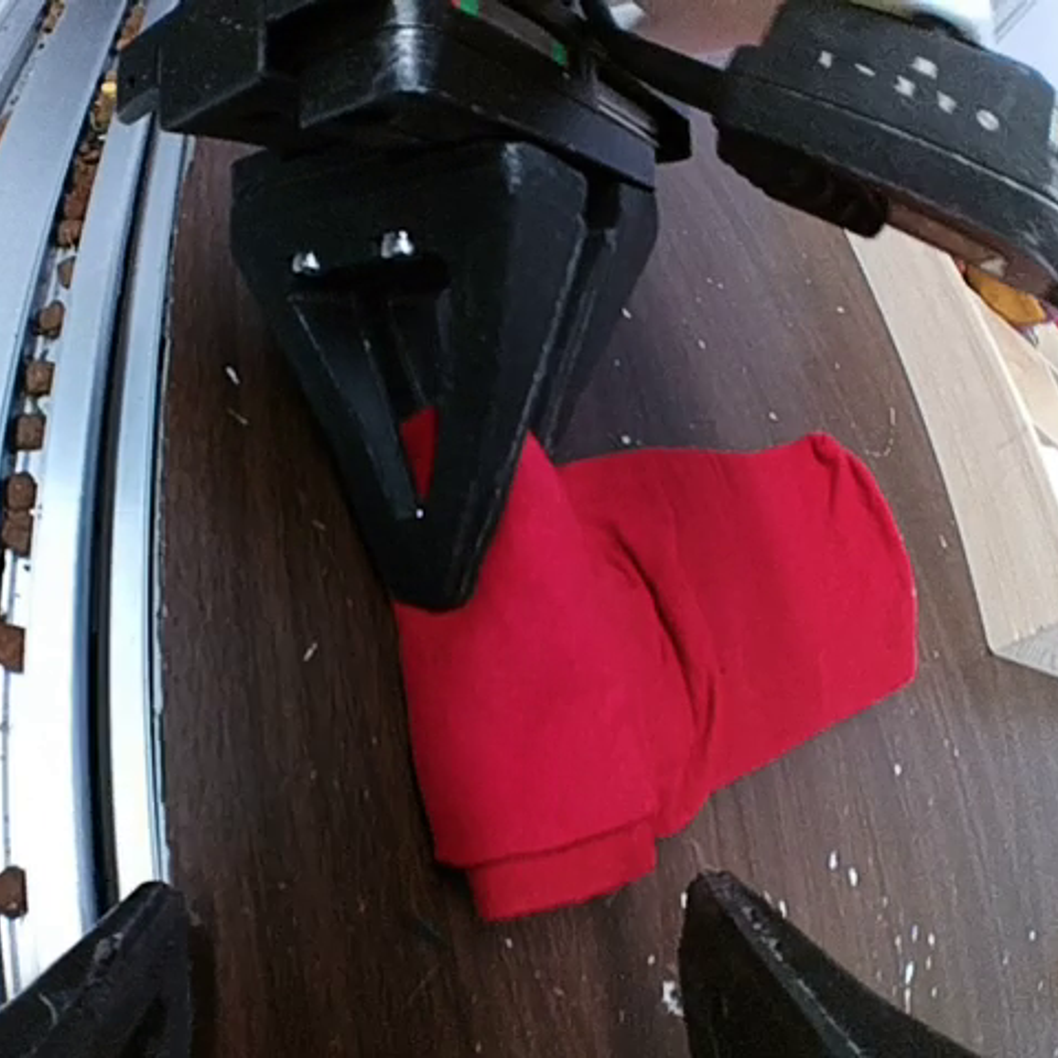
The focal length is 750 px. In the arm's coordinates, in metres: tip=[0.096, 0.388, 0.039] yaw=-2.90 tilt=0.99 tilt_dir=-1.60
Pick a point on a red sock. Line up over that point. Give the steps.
Red sock: pixel (677, 616)
Where the gripper would land: (370, 925)
Offset right in the picture ≈ 0.070 m
Offset up in the picture ≈ 0.065 m
Picture right, in the arm's axes = (cos(yaw), sin(yaw)) = (cos(-2.90), sin(-2.90)) = (-0.971, -0.239)
Picture up, in the arm's axes = (-sin(yaw), cos(yaw)) = (0.239, -0.971)
Move = offset right × picture right + offset up × picture up = 0.070 × (-0.971, -0.239) + 0.065 × (0.239, -0.971) = (-0.052, -0.080) m
Target = tip + move = (0.096, 0.388) + (-0.052, -0.080) = (0.044, 0.308) m
Distance to move = √((-0.052)² + (-0.080)²) = 0.095 m
Lined up before the move (within 0.02 m)? 0.095 ≥ 0.02, so no
